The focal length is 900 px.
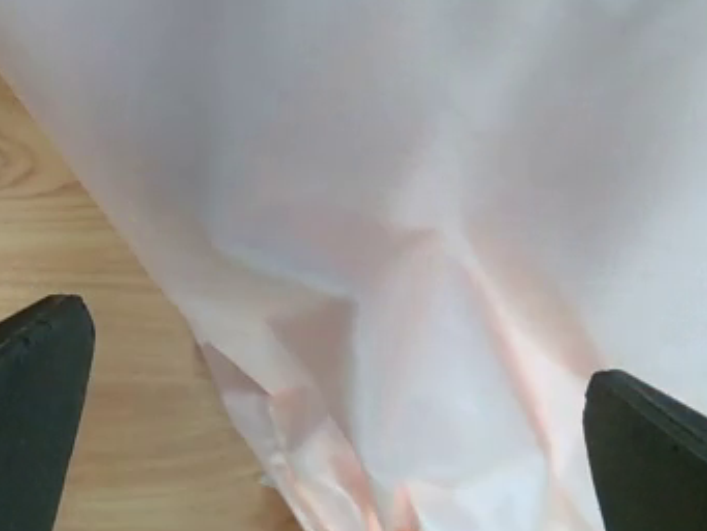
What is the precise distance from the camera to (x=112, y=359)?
0.253 metres

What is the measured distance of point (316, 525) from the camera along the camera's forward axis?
11.35 inches

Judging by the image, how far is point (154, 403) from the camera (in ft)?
0.863

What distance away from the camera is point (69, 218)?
234 mm

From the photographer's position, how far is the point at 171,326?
25.6 centimetres

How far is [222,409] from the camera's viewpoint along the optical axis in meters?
0.272

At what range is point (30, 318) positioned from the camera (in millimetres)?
136

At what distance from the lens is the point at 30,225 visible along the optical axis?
23.1 centimetres

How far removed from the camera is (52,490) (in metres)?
0.136
